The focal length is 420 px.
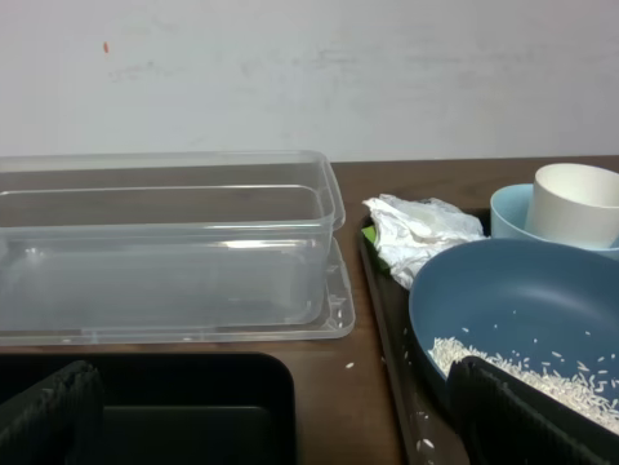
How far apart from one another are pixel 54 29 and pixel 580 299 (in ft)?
2.06

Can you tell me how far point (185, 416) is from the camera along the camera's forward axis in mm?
259

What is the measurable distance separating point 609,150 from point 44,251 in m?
0.74

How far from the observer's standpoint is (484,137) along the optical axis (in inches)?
24.50

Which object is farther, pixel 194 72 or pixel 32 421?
pixel 194 72

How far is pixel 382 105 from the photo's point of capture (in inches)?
22.99

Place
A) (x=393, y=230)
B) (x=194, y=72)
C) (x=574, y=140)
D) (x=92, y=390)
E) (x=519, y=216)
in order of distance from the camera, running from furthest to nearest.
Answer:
(x=574, y=140) > (x=194, y=72) > (x=519, y=216) > (x=393, y=230) > (x=92, y=390)

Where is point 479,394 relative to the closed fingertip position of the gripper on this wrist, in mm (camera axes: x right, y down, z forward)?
(43, -1, -7)

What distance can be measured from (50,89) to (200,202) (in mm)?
319

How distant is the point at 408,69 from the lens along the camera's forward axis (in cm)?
56.2

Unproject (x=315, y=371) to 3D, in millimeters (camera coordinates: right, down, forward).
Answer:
(3, 98, 296)

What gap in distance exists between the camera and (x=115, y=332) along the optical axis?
310mm

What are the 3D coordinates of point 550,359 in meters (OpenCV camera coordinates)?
(0.167, 0.089, 0.307)

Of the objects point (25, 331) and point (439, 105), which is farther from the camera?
point (439, 105)

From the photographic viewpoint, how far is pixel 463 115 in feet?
1.98

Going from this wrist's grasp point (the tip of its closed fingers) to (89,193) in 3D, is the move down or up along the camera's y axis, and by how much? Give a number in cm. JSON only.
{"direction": "up", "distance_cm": 7.2}

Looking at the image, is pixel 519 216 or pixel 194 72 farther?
pixel 194 72

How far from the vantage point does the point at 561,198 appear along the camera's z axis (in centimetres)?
33.8

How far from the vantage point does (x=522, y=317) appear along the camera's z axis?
1.124ft

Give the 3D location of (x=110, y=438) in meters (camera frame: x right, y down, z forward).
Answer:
(-0.121, 0.125, 0.242)

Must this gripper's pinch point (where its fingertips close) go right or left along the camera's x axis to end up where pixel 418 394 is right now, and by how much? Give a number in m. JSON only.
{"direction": "right", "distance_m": 0.080}

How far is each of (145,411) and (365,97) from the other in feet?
1.54

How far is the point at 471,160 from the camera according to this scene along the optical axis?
63.0 centimetres

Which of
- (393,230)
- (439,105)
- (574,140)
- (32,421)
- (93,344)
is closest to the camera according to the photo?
(32,421)

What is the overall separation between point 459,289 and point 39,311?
32.8cm

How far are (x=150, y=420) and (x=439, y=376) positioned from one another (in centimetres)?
18.0

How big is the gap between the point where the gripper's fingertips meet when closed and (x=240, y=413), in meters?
0.19
